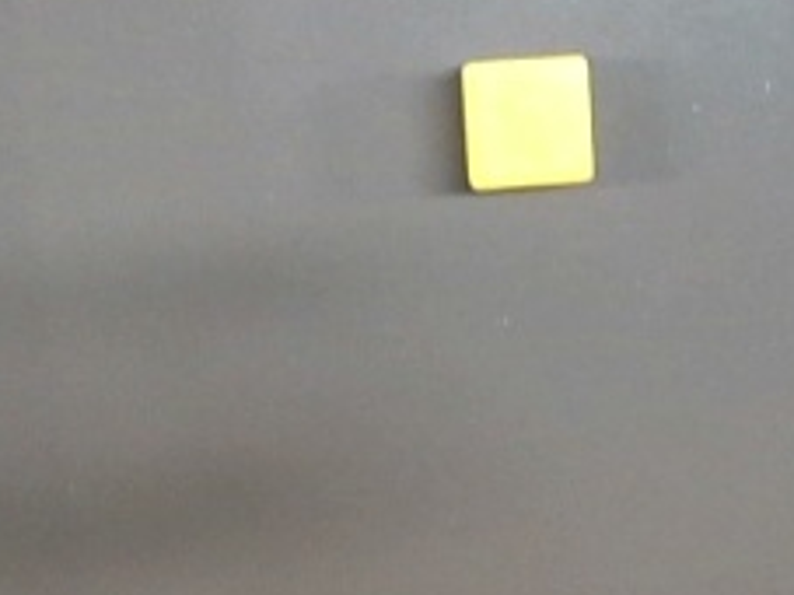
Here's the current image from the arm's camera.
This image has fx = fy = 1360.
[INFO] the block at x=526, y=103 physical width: 2 in
